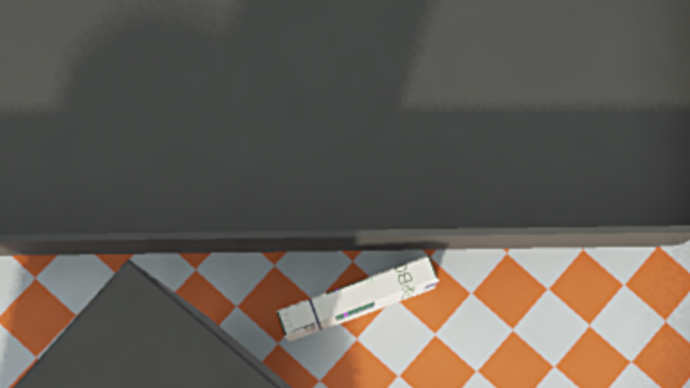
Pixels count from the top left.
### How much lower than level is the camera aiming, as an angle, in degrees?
77

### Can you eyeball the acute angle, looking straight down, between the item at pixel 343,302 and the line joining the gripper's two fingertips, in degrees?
21

